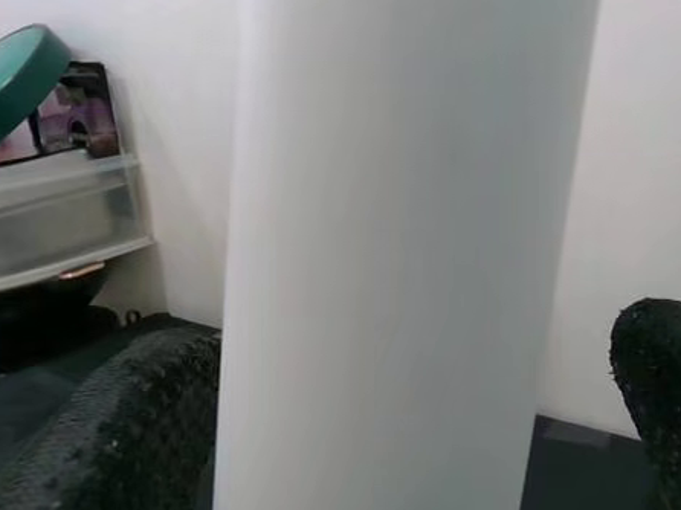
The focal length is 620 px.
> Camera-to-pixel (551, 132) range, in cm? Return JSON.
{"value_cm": 6.8}
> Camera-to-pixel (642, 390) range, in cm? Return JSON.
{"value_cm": 8.5}
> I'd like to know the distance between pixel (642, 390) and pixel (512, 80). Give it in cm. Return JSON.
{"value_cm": 5.0}
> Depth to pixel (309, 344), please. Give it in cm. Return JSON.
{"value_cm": 6.8}
